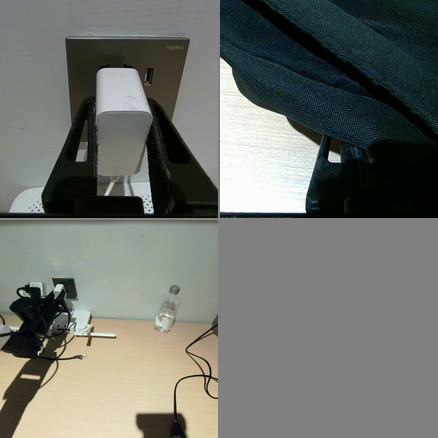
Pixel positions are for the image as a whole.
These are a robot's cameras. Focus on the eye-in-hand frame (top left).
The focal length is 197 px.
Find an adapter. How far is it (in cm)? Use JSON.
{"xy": [122, 121], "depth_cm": 11.1}
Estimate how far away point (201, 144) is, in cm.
20.0
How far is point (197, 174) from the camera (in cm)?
8.0
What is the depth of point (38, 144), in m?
0.189
